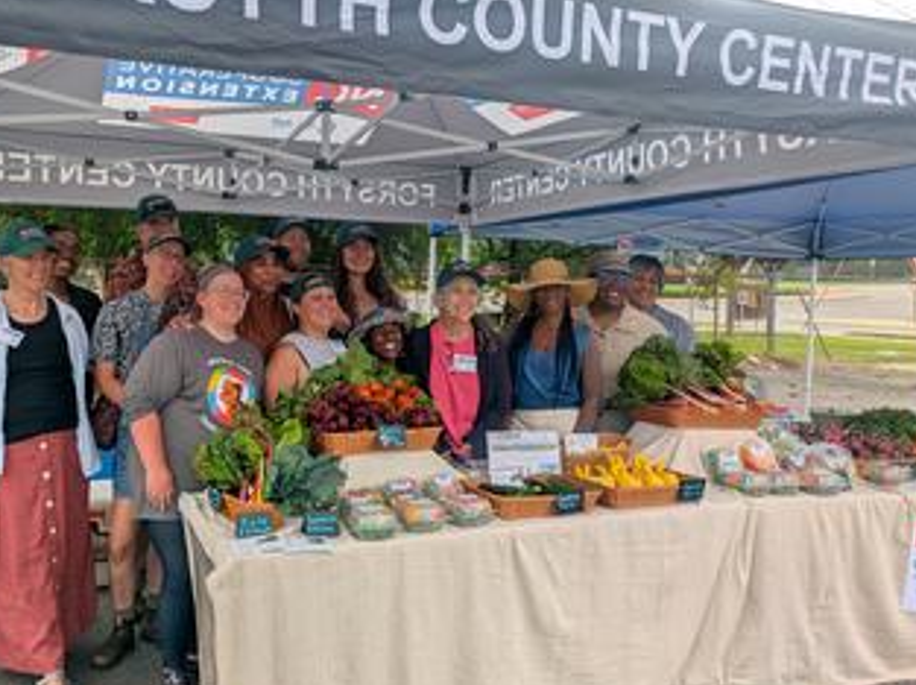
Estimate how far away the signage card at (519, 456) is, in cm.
288.0
